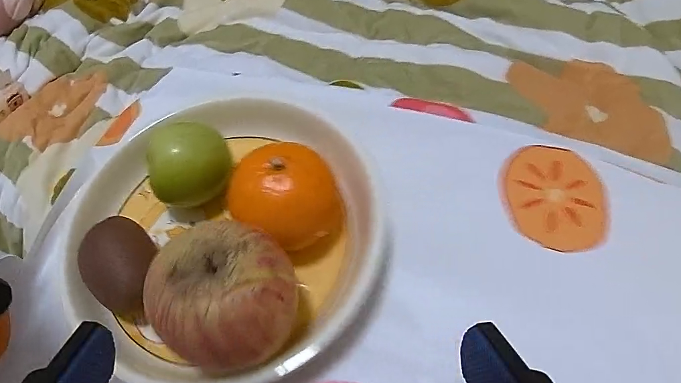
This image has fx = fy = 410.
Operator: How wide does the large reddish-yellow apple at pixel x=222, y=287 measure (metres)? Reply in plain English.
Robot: Somewhere near 0.065 metres.
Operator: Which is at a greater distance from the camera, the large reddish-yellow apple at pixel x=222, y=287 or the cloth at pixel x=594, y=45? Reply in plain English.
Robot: The cloth, it's more distant.
